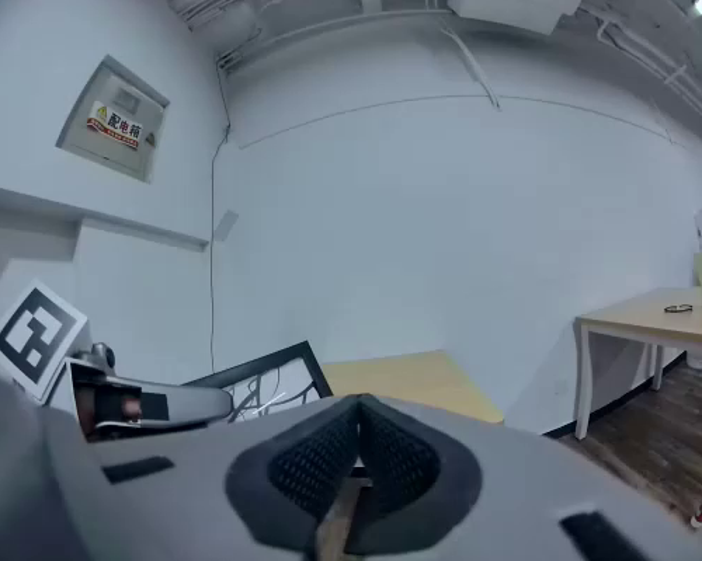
Question: Depth of the table at <414, 379> from the viewer (millimetres)? A rough figure will do.
Answer: 650 mm

Question: Depth of the surface at <518, 289> from the viewer (millimetres)? A rough figure will do.
Answer: 861 mm

Question: Depth of the surface at <215, 264> from the viewer (millimetres)? A rough figure will do.
Answer: 1157 mm

Question: Depth of the surface at <530, 379> from the viewer (millimetres)? A rough figure will do.
Answer: 809 mm

